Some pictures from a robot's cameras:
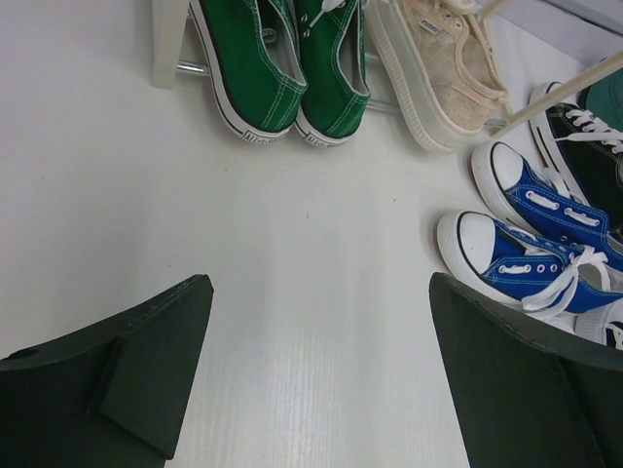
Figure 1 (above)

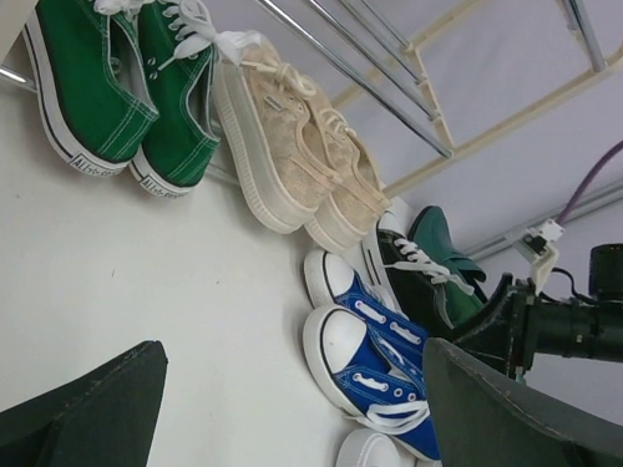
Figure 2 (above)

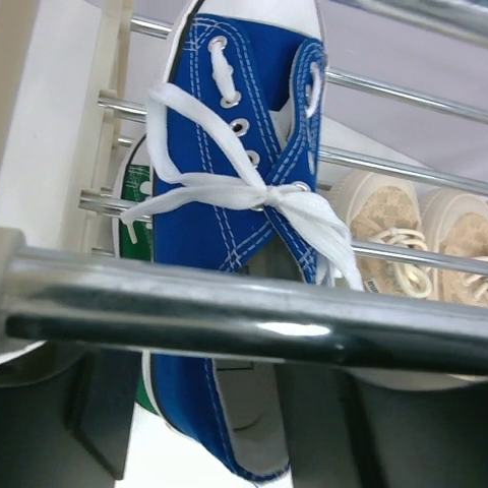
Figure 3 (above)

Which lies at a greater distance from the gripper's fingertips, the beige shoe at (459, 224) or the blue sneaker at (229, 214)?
the beige shoe
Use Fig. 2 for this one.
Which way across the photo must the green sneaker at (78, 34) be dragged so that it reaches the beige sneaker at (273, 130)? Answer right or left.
right
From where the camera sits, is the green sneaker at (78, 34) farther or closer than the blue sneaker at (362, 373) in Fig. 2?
closer
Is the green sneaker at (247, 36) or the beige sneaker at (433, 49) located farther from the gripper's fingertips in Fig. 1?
the beige sneaker
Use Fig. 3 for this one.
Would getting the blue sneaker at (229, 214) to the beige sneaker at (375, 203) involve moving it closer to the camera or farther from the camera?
farther
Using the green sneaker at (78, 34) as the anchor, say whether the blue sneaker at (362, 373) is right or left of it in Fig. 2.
right
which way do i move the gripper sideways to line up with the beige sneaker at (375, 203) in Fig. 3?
right
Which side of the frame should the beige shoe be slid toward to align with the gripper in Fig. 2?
left
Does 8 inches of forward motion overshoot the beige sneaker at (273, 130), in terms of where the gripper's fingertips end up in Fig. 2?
no
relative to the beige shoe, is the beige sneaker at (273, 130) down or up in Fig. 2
up
